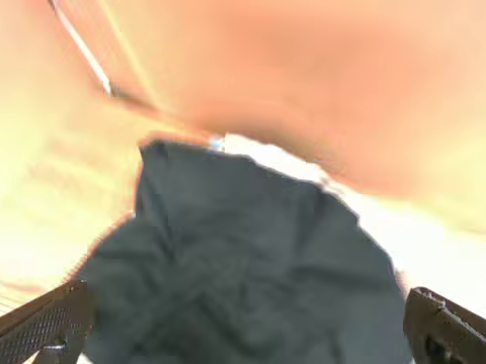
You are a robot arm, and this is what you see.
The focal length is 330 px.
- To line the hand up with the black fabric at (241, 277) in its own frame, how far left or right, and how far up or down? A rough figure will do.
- Shift 1 cm to the left and 11 cm down.
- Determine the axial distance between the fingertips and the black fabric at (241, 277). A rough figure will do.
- 13 cm ahead.
